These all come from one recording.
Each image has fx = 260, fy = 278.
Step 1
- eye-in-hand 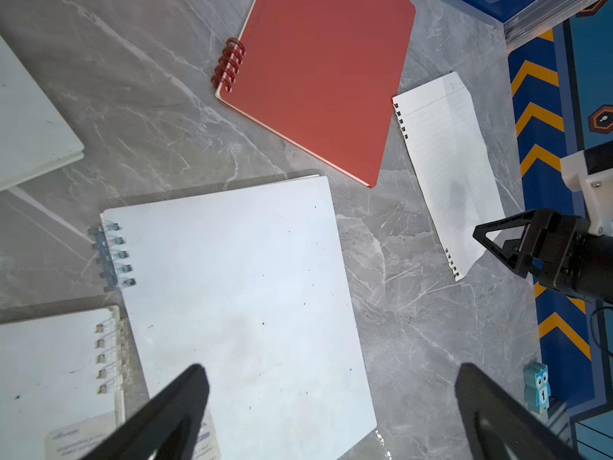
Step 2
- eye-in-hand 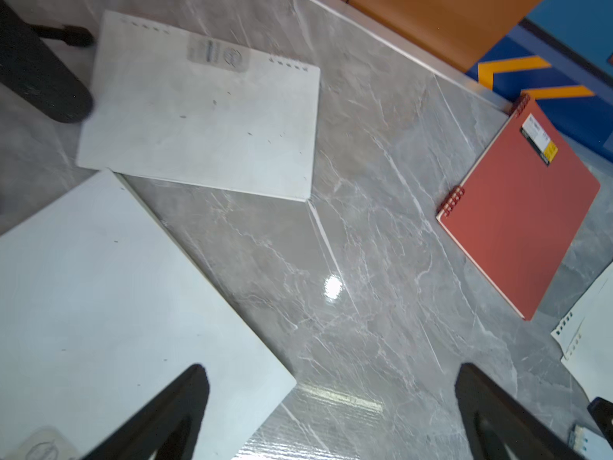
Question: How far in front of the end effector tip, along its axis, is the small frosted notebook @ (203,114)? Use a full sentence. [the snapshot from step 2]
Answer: Depth-wise, along the approach, the small frosted notebook @ (203,114) lies in front of the fingers by 23.4 centimeters.

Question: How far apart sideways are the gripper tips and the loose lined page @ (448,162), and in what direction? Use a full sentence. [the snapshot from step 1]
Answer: To line the gripper up with the loose lined page @ (448,162), it needs to move 17.0 centimeters right.

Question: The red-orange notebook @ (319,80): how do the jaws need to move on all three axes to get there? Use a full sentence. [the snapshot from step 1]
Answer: For the jaws to reach the red-orange notebook @ (319,80), they need to travel 1.5 centimeters left, 9.6 centimeters up and 25.7 centimeters forward.

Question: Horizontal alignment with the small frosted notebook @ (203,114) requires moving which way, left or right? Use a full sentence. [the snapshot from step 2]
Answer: Relative to the gripper, the small frosted notebook @ (203,114) is on the left.

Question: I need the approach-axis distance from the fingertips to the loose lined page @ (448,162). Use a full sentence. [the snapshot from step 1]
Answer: Moving straight along its axis, the tool tip reaches the level of the loose lined page @ (448,162) after 32.5 centimeters.

